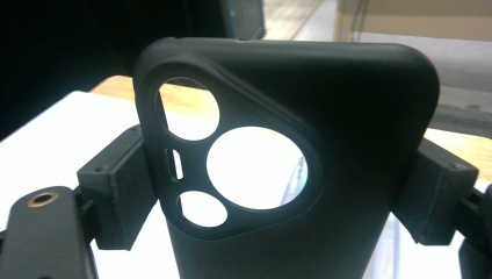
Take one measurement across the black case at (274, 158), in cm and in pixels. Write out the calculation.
Real size ≈ 8.2 cm
Edges: (147, 158), (412, 158)
Size in the image = 412 - 147 = 265 px
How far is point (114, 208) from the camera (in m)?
0.069
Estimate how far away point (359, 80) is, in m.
0.066
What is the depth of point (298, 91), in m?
0.069
